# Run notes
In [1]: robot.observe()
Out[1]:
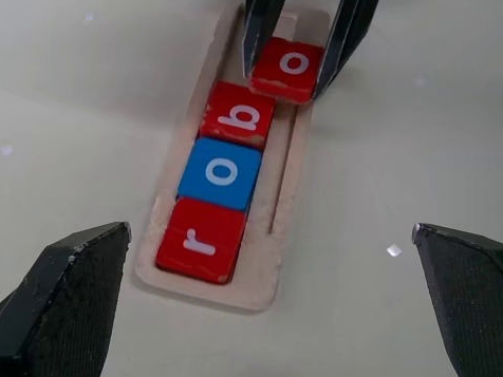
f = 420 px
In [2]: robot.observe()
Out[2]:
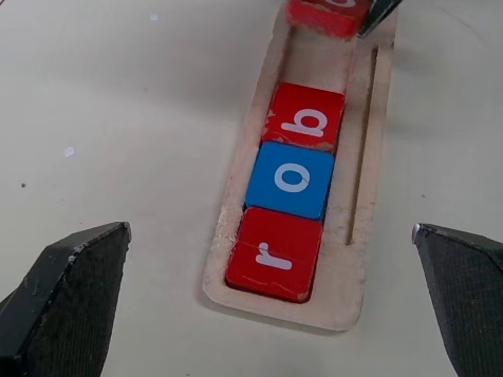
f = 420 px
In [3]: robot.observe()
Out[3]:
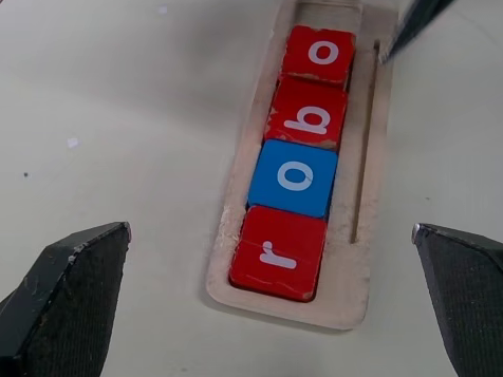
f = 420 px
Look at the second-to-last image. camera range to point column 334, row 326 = 6 inches.
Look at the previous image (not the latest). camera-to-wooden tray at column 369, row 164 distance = 7 inches.
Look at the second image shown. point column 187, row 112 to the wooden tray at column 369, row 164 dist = 3 inches.
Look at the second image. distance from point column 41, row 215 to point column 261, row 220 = 4 inches.
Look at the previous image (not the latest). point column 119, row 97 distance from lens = 8 inches.
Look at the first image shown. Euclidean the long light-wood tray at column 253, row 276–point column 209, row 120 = 3 inches.
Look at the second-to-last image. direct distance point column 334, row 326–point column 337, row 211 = 2 inches.
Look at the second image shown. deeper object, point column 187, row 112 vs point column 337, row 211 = Point column 187, row 112.
